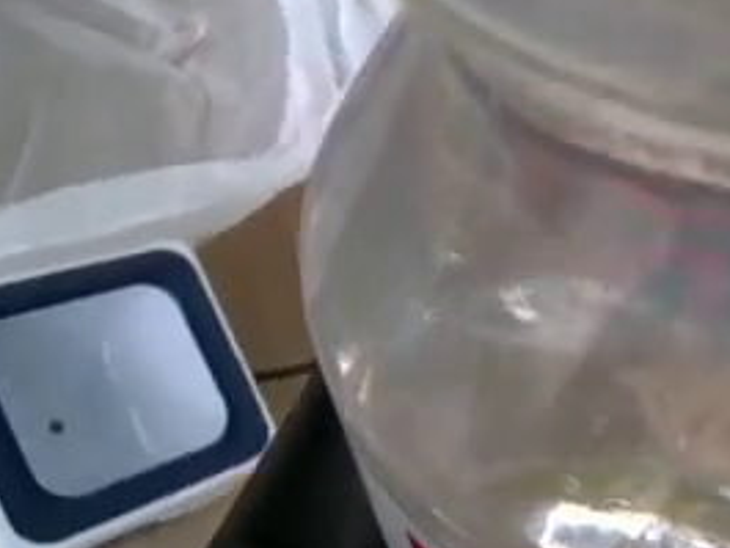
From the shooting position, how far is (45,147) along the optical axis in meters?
0.421

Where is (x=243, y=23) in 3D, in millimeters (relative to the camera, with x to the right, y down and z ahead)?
(-54, -118, 457)

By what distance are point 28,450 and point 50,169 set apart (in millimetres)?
149

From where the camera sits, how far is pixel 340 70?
0.395 metres

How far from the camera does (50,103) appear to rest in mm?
430

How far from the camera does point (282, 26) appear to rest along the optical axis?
43.8 cm

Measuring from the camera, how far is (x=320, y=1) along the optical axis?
40.3cm

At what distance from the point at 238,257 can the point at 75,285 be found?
118 millimetres

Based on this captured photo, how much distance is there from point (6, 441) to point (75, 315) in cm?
4.8

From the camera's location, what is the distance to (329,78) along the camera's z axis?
398 millimetres

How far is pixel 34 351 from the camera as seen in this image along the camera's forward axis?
1.054ft

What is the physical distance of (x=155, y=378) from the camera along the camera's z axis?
336mm

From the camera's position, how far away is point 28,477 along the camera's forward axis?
0.303 m

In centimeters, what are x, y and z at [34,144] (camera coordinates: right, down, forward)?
(-13.3, -5.3, 41.8)

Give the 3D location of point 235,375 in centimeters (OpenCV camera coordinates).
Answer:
(-4.5, 3.8, 34.9)
